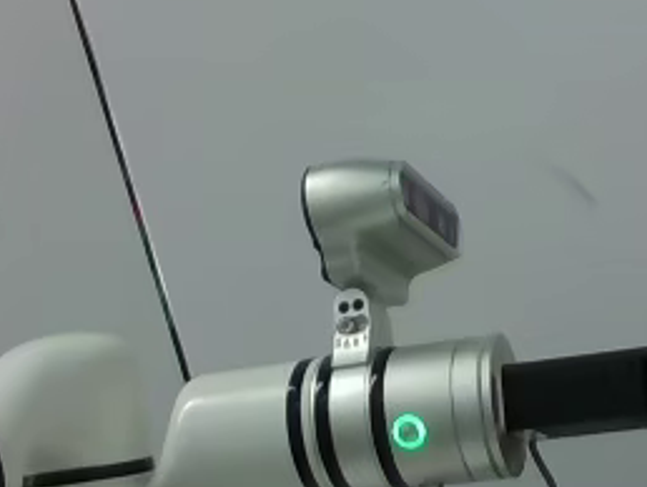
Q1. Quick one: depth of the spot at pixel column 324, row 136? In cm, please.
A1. 79.8

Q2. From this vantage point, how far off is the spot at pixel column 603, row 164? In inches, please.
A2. 32.2

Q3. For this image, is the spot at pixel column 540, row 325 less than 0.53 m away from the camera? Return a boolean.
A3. False

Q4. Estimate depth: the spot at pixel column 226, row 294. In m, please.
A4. 0.769

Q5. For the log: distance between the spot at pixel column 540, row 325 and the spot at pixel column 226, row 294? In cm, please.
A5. 16.5

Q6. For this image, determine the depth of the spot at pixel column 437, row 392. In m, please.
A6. 0.526

